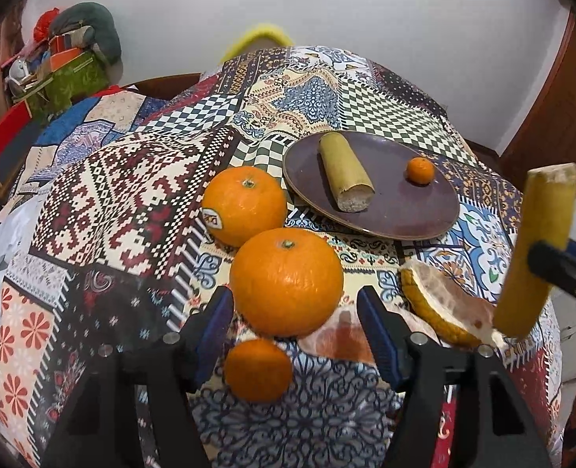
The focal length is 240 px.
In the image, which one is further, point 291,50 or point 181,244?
point 291,50

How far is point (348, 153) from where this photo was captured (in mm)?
219

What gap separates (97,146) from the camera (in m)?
0.498

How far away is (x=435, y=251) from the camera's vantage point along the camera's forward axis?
0.193m

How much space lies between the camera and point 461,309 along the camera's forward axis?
0.459 ft

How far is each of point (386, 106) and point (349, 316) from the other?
41.8cm

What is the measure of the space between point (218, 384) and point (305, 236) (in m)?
0.102

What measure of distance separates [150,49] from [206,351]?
1.555 meters

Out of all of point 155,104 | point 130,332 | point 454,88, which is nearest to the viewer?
point 130,332

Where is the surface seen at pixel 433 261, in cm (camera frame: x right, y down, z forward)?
(13.0, 2.6, 18.9)

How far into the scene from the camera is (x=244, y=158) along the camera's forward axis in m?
0.248

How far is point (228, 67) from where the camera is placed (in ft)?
1.646

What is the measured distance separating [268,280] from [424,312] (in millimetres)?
115

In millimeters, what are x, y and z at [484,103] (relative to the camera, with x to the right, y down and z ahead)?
(1485, -989, 1177)

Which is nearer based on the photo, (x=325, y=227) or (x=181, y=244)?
(x=181, y=244)

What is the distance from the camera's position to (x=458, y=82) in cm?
109.3

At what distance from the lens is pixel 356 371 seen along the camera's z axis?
0.133 m

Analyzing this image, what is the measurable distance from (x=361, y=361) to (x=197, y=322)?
11.0 cm

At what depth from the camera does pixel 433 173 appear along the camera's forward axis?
0.238 metres

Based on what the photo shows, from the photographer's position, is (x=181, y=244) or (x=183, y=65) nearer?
(x=181, y=244)

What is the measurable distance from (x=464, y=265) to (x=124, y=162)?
14.61 inches

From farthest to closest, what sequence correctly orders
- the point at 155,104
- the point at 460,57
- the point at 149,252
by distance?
the point at 460,57 → the point at 155,104 → the point at 149,252

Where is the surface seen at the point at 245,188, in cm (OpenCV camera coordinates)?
(-2.8, -3.0, 15.6)
